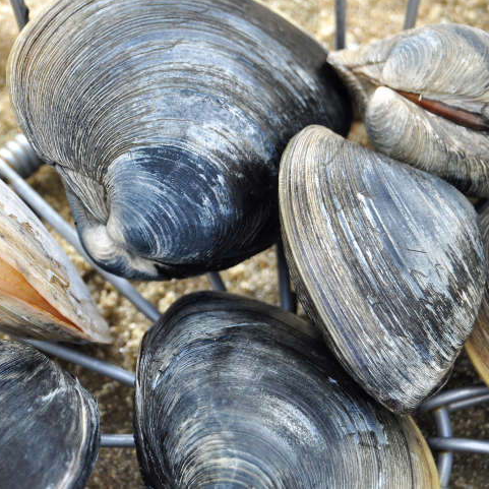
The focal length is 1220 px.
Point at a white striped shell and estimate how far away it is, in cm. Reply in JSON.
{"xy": [381, 262], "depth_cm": 29.7}
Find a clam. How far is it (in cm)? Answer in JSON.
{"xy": [169, 114], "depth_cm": 31.8}
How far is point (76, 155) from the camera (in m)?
0.329
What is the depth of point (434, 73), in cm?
31.4
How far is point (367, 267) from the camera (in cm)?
29.6
